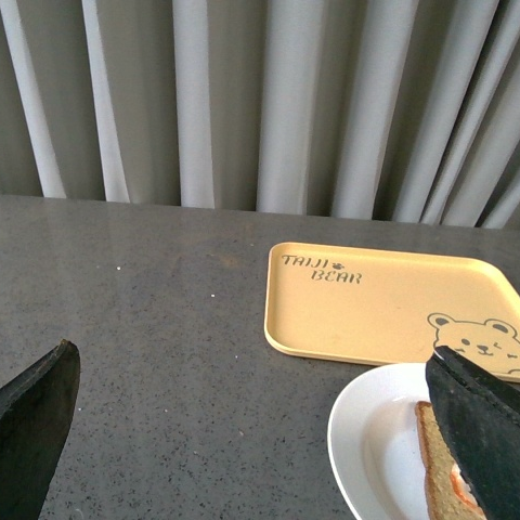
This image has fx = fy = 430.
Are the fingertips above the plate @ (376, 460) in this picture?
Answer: Yes.
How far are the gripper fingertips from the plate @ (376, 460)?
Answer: Around 29.9 centimetres, I'd say.
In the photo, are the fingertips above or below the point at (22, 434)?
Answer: The fingertips appear above the point at (22, 434) in the photo.
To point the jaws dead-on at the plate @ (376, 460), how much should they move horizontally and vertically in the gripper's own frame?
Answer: Shift 12.2 centimetres to the right and 23.5 centimetres down.
